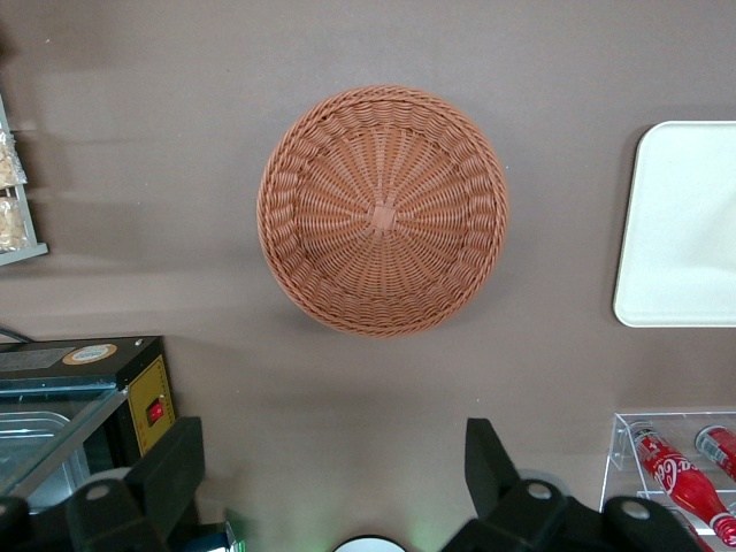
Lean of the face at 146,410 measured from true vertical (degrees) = 1
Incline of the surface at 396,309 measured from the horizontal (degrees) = 50
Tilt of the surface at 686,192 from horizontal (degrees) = 1
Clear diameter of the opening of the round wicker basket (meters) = 0.274
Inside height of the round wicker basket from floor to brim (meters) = 0.044
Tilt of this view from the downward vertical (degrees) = 15
